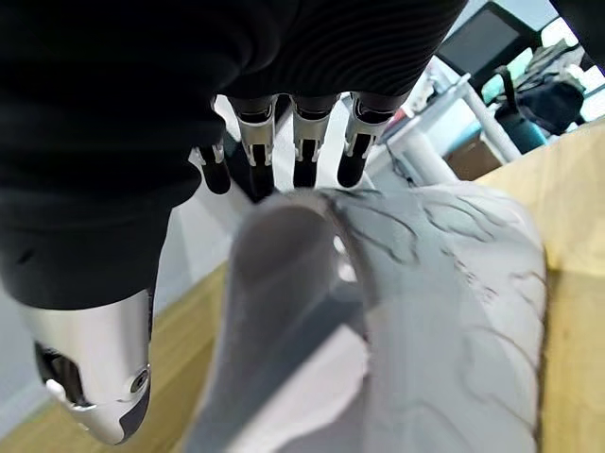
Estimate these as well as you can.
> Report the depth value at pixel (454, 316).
0.086 meters
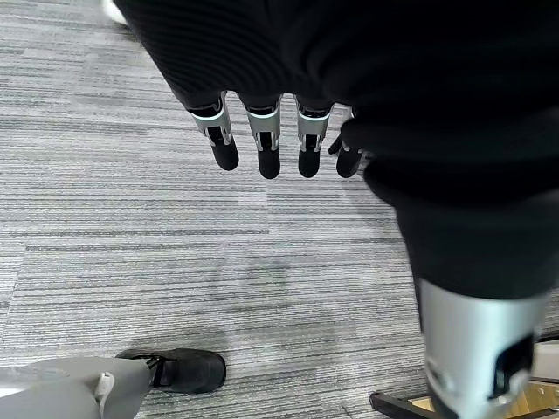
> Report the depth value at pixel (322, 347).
0.549 meters
